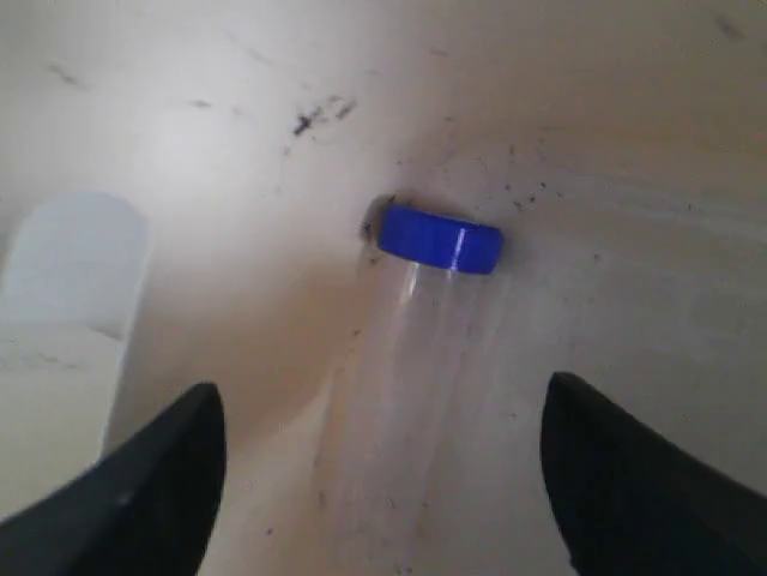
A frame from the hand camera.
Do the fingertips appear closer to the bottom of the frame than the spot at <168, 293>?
Yes

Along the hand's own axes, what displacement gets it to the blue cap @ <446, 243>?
1.6 centimeters to the right, then 2.3 centimeters up, then 4.9 centimeters forward

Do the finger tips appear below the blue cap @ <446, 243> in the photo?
Yes

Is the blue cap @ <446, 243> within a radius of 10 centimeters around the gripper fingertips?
Yes

